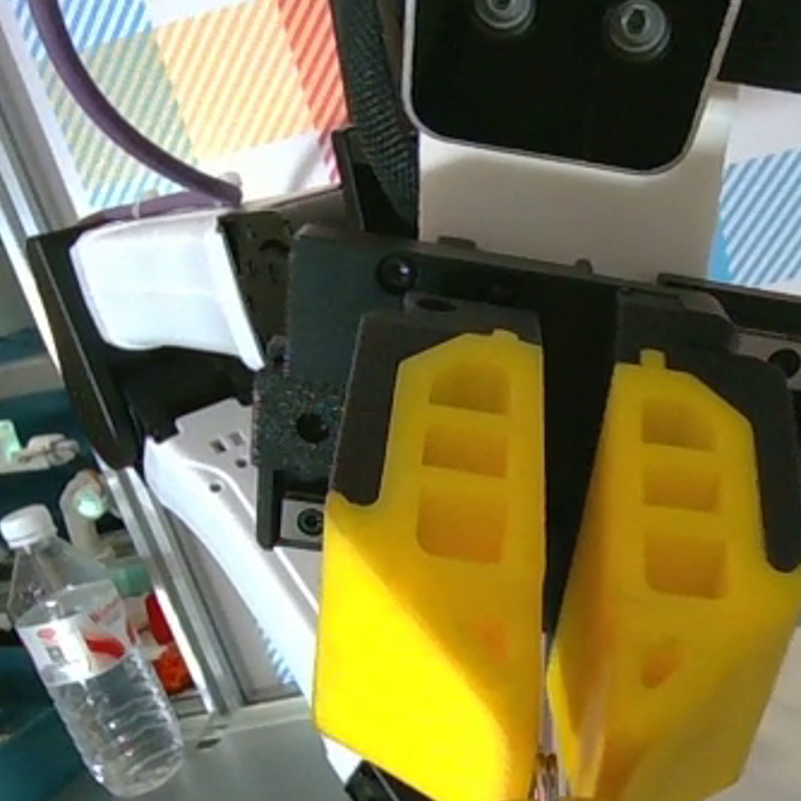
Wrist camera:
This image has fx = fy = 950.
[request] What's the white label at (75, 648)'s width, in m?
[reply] 0.045 m
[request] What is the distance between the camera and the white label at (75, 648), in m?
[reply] 0.659 m
